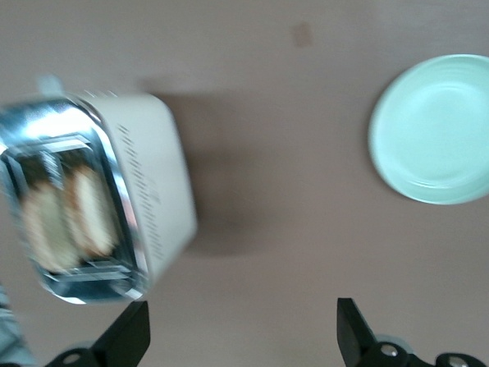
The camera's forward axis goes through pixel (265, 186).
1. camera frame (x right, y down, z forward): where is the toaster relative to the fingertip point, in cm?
[-17.2, -7.9, 17.2]
